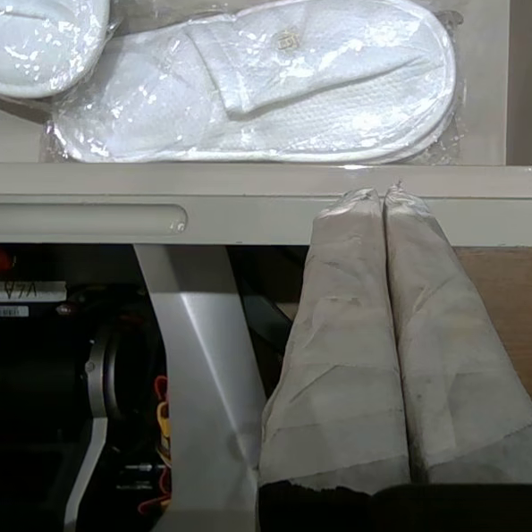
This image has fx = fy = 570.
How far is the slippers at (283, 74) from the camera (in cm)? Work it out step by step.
Physical span ≈ 23.4 cm
Opposite edges: (92, 74), (456, 75)
Span in pixels = √((456 - 92)² + (75 - 74)²) = 364 px
Depth = focal length · physical span / span in pixels = 570 · 23.4 / 364 = 36.6 cm
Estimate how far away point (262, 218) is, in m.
0.212
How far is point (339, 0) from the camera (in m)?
0.367
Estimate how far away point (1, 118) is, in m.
0.403
